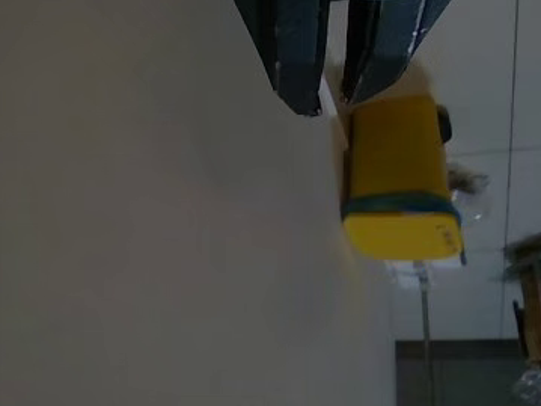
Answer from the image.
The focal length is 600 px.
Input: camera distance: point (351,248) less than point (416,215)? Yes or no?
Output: no
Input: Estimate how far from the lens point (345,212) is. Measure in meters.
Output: 1.099
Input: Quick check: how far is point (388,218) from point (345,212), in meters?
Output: 0.084
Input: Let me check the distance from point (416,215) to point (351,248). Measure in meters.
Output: 0.198
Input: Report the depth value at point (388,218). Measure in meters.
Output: 1.050
